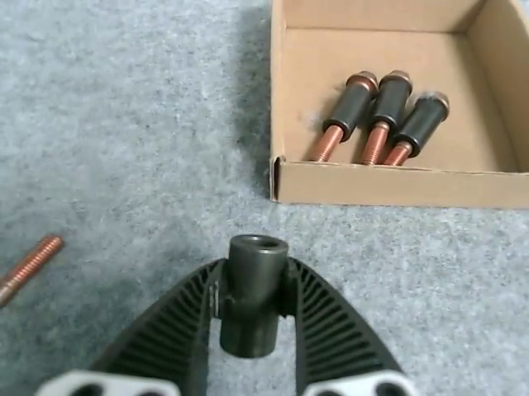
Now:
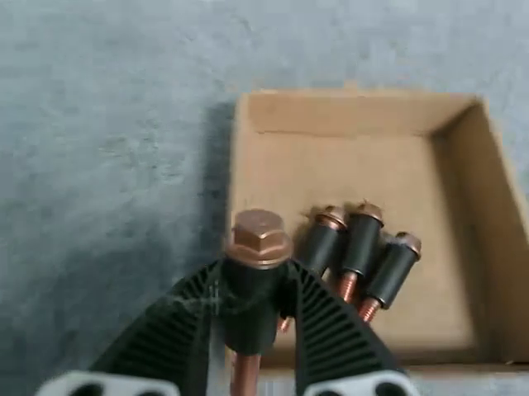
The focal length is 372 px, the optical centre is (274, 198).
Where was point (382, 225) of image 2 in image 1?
[410, 91]
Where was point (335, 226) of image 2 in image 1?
[366, 87]
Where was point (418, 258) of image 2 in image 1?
[446, 114]
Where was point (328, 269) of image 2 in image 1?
[358, 127]
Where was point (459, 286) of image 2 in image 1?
[486, 145]
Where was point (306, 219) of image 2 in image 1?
[337, 92]
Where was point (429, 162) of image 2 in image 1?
[451, 52]
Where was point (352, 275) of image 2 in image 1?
[384, 124]
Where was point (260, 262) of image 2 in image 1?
moved
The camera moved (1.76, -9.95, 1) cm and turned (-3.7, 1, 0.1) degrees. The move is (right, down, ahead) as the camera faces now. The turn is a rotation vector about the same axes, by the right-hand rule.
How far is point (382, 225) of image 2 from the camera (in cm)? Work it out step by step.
Same point in image 1: (410, 91)
Lens distortion: small
With the camera's turn undone = (410, 91) rotated by (3.7, -1, -0.1) degrees = (405, 65)
Parallax in y = 65 - 225 = -160 px
Pixels from centre = 65 - 198 = -133 px
Depth = (focal length × move down - pixels from centre × move ahead) / parallax = (372 × (-9.95) - (-133) × 1) / (-160) = (-3701.4 - (-133)) / (-160) = -3568.4 / (-160) = 22.3 cm
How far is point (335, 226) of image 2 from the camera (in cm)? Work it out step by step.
Same point in image 1: (366, 87)
Lens distortion: small
With the camera's turn undone = (366, 87) rotated by (3.7, -1, -0.1) degrees = (361, 61)
Parallax in y = 61 - 226 = -165 px
Pixels from centre = 61 - 198 = -137 px
Depth = (focal length × move down - pixels from centre × move ahead) / parallax = (372 × (-9.95) - (-137) × 1) / (-165) = (-3701.4 - (-137)) / (-165) = -3564.4 / (-165) = 21.6 cm
